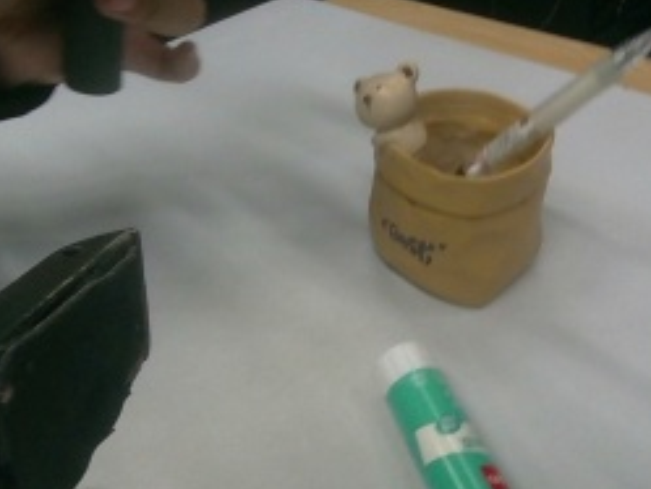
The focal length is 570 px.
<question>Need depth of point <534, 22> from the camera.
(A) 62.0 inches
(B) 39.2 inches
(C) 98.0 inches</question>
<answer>(A) 62.0 inches</answer>
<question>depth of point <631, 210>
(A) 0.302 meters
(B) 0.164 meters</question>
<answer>(A) 0.302 meters</answer>
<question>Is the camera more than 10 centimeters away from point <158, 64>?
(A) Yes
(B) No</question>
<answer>(A) Yes</answer>
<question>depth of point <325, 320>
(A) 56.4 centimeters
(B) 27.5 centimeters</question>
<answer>(B) 27.5 centimeters</answer>
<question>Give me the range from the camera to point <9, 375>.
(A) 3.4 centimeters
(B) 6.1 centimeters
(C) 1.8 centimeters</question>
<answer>(B) 6.1 centimeters</answer>
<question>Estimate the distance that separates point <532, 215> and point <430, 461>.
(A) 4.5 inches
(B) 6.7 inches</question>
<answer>(A) 4.5 inches</answer>
